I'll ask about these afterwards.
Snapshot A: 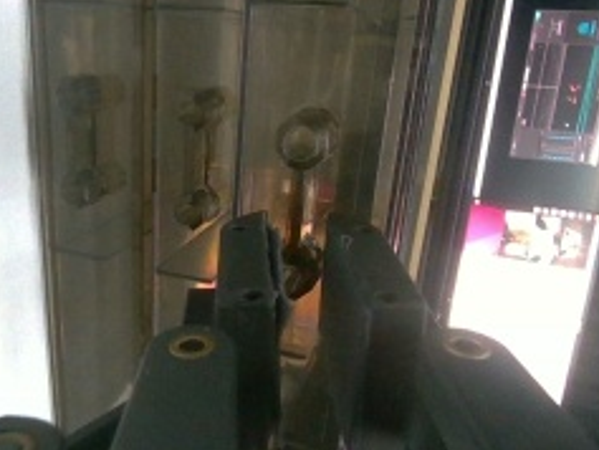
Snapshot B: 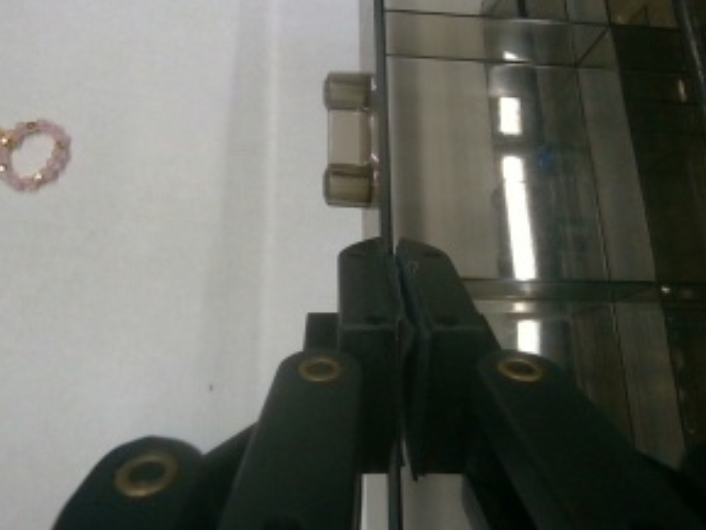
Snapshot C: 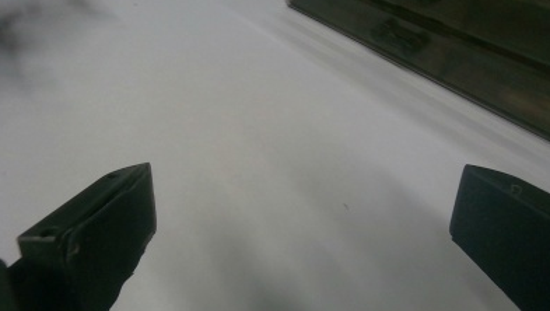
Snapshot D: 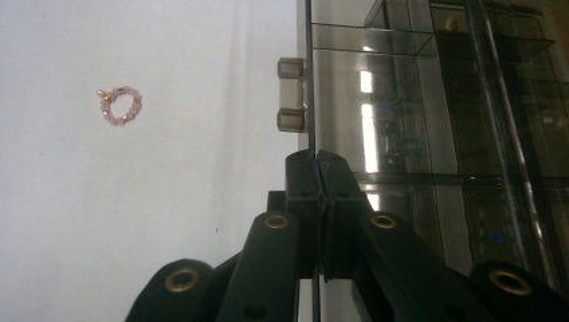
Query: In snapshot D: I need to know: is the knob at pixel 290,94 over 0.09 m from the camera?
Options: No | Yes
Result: Yes
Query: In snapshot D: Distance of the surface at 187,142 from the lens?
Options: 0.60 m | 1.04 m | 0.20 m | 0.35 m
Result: 0.20 m
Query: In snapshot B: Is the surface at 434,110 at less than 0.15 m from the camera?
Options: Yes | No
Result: No
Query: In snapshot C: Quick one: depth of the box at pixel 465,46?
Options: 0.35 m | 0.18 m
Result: 0.18 m
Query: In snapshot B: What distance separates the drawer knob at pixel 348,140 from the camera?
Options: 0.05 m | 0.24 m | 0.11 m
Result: 0.11 m
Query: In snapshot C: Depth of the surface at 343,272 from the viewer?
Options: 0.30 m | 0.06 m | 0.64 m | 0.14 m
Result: 0.14 m
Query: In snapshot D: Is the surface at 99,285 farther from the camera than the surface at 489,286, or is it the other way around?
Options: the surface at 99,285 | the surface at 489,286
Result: the surface at 99,285
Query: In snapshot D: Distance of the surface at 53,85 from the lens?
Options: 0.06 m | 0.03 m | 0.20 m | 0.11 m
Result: 0.20 m
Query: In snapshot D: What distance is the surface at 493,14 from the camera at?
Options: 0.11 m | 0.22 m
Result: 0.22 m
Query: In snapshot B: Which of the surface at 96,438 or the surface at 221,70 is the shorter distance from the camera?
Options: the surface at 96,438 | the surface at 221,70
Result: the surface at 96,438
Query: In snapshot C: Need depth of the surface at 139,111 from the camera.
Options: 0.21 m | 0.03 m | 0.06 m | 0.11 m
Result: 0.21 m
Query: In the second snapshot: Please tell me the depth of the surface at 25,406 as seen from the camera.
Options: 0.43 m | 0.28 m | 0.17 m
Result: 0.17 m
